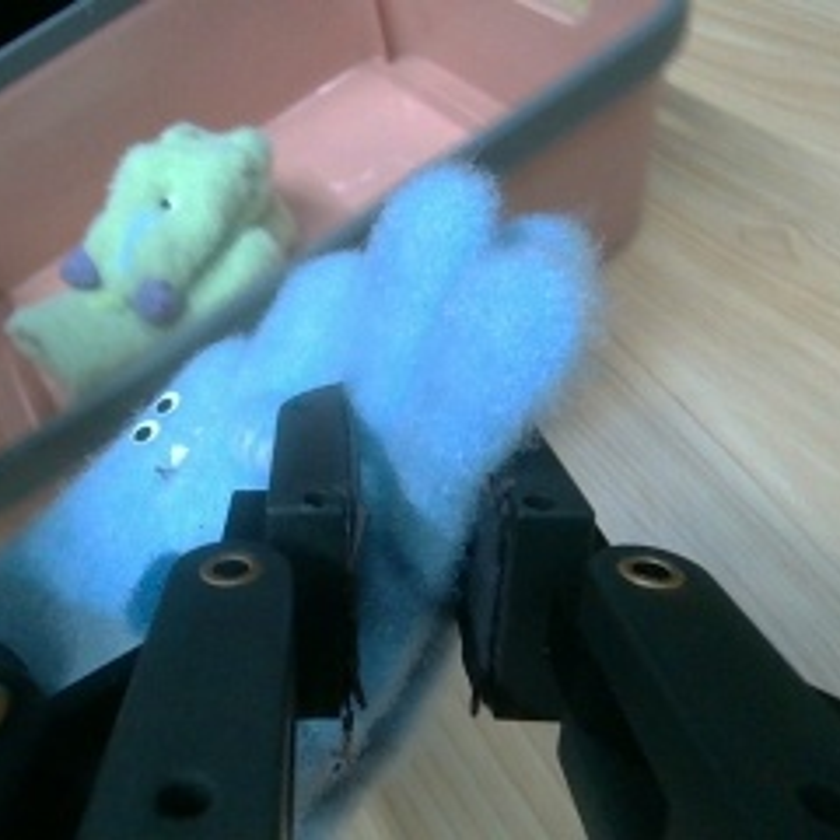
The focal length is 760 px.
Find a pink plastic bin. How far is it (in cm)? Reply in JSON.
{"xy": [379, 85], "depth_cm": 35.5}
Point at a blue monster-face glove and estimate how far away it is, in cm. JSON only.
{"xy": [432, 320], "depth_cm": 9.4}
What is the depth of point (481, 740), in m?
0.197
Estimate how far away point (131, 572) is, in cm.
9.2
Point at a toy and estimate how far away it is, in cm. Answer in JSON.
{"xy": [190, 236], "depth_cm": 26.2}
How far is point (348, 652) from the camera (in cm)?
7.7
